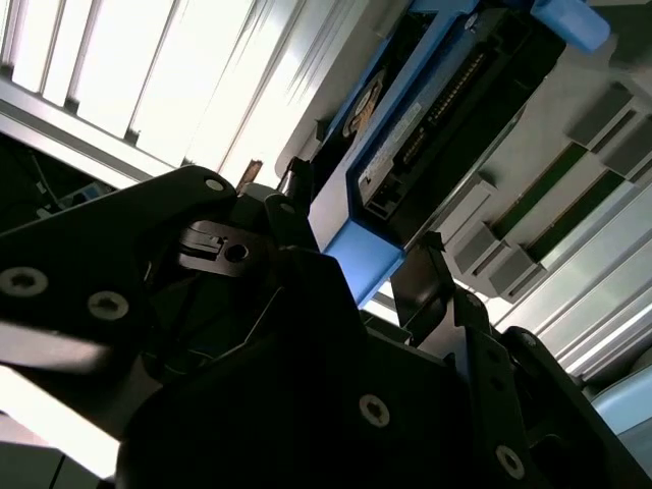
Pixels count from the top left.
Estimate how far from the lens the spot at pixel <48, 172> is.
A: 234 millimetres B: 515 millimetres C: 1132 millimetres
C: 1132 millimetres
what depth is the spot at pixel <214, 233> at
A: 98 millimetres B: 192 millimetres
A: 98 millimetres
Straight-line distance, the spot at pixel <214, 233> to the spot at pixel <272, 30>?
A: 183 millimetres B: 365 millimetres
A: 183 millimetres
